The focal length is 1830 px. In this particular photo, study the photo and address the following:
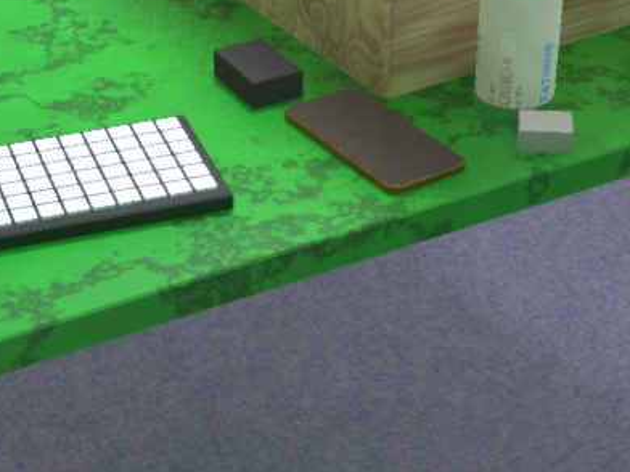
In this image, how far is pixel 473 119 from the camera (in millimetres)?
1443

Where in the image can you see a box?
[257,73]

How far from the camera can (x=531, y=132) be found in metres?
1.391

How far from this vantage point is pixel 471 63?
1505 mm

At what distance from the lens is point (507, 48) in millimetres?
1401

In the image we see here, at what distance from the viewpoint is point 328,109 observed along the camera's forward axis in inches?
56.67

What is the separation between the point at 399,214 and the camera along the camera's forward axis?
132.2 cm

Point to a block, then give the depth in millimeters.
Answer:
[545, 130], 1391 millimeters

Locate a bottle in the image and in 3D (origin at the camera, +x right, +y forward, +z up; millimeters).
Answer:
(519, 12), at (152, 1383, 167)

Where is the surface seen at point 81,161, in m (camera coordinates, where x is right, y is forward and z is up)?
(-0.174, 1.353, 0.056)

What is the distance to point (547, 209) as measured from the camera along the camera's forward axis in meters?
2.820

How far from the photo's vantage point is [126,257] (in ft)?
4.174

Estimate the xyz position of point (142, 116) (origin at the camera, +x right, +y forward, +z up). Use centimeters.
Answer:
(-13.7, 144.8, 9.5)
